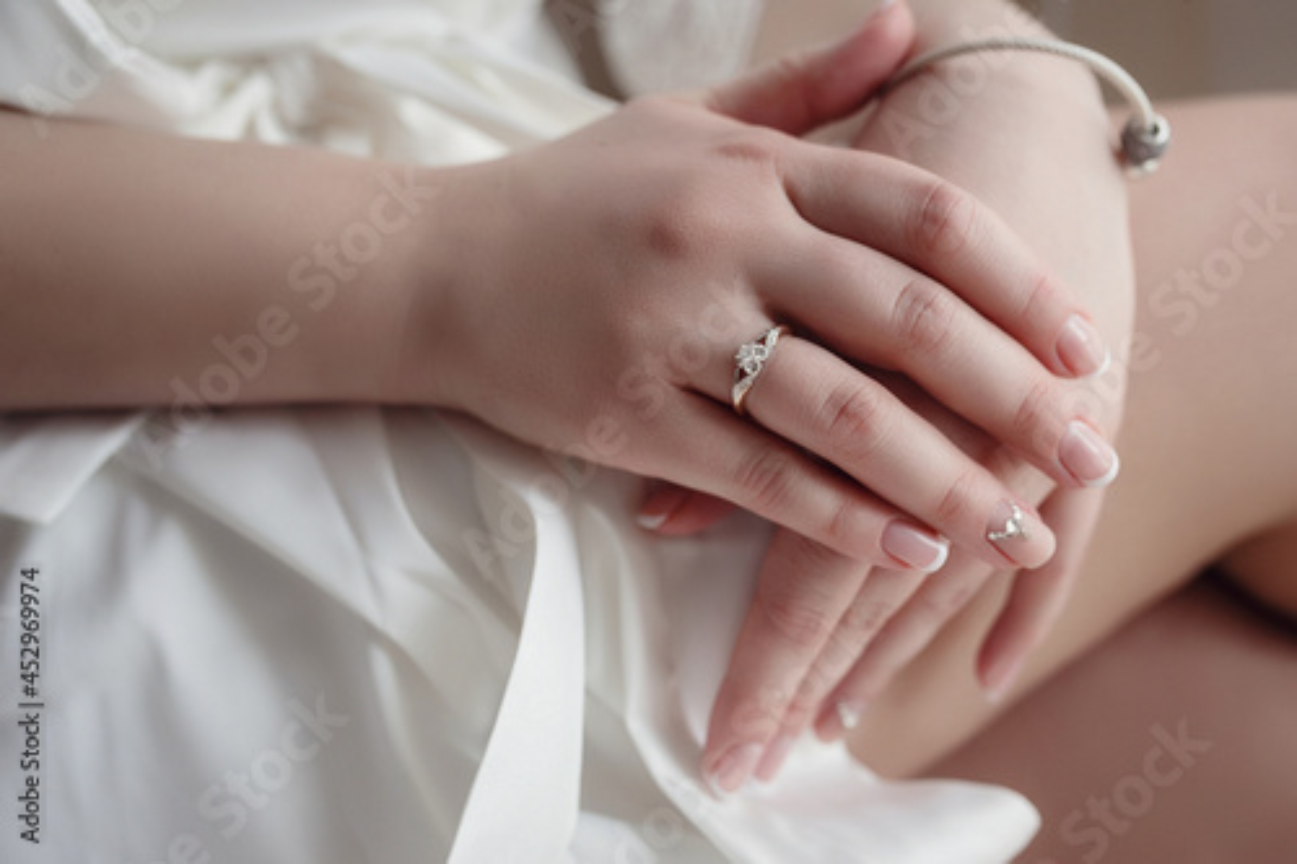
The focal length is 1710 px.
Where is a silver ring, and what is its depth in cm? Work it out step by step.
Position in the image: (753, 364)
Edges: (735, 411), (779, 325)
Span in pixels = sqrt((779 - 735)^2 + (411 - 325)^2) = 97 px
Physical span: about 1.8 cm
Distance from the camera = focal length * physical span / span in pixels = 1710 * 1.8 / 97 = 31.7 cm
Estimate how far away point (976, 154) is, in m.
0.351
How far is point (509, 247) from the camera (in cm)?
33.6
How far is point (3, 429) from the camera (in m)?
0.338
